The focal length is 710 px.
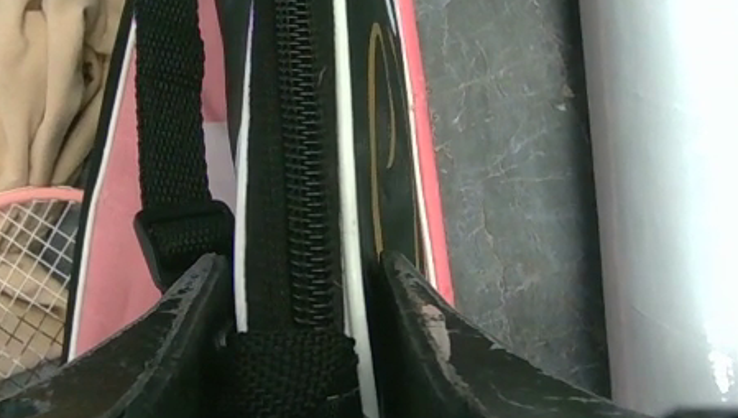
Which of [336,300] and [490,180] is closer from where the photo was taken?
[336,300]

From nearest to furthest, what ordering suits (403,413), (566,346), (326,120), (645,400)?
1. (403,413)
2. (326,120)
3. (645,400)
4. (566,346)

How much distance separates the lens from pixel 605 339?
33.2cm

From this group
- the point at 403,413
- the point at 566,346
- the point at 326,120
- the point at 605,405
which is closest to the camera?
the point at 605,405

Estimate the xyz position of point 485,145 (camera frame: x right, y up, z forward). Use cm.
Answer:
(5.5, 3.0, 34.4)

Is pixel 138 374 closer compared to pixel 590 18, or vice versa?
pixel 138 374

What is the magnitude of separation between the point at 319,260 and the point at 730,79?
0.713 feet

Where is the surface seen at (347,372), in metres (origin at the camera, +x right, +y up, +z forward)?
(-0.004, -0.026, 0.117)

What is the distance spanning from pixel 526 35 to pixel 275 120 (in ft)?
0.80

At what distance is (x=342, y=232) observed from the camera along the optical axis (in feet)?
0.41

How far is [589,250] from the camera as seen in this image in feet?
1.10

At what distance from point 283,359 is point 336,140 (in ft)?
0.13

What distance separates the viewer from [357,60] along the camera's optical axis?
13.8cm

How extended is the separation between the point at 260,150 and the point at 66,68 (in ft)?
0.80

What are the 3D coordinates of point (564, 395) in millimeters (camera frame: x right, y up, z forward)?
(21, -20, 80)

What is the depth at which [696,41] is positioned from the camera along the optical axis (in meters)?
0.27

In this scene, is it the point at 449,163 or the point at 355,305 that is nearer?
the point at 355,305

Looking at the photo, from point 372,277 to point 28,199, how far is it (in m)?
0.26

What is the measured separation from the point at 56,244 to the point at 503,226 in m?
0.22

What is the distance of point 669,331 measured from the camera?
276 mm

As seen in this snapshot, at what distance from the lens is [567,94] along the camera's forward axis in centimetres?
33.9

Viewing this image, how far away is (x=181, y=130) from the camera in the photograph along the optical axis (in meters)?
0.16

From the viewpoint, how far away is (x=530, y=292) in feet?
1.11
